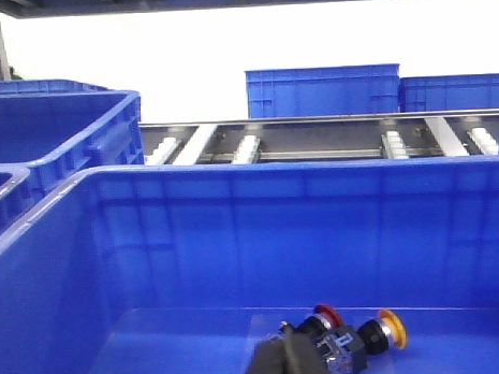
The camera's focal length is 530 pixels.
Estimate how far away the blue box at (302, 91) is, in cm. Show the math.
Real size ≈ 41.8 cm
Opposite edges: (248, 94), (397, 88)
Size in the image = √((397 - 248)² + (94 - 88)²) = 149 px
Depth = focal length × real size / size in the image = 530 × 41.8 / 149 = 148.7 cm
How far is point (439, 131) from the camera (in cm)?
104.7
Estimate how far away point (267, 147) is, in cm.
117.3
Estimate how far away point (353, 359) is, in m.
0.45
